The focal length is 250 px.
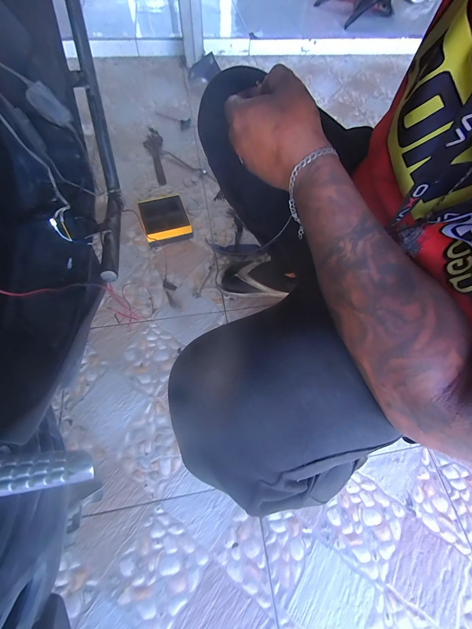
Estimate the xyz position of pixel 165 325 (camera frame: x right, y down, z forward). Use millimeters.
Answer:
(-185, 30, 656)

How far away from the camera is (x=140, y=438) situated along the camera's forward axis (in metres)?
0.542

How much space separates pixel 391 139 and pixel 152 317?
0.598 meters

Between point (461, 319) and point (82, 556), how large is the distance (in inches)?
26.41

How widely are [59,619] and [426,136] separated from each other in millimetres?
575

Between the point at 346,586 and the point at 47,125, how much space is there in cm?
99.0

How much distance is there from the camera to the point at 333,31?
1.413m

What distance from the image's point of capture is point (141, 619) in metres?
0.418

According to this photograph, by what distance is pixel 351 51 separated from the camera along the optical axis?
1.515 metres

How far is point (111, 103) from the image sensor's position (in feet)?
3.592

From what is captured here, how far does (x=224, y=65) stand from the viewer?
4.424 feet

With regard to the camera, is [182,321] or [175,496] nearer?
[175,496]

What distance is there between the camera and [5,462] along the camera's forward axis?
0.472 ft

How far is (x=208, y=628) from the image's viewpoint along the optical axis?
1.360ft

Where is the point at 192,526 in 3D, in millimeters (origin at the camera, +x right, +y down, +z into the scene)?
(-83, 404, 477)

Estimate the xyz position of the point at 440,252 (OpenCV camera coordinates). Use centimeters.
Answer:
(17.4, -5.3, 21.3)

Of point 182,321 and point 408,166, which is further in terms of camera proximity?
point 182,321

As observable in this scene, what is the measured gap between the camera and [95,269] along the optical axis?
363 millimetres

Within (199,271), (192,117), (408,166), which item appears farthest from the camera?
(192,117)

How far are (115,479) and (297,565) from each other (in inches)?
14.95

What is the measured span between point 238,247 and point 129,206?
15.88 inches

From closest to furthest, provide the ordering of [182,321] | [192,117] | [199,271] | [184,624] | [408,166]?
[408,166] < [184,624] < [182,321] < [199,271] < [192,117]

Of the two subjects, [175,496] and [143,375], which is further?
[143,375]
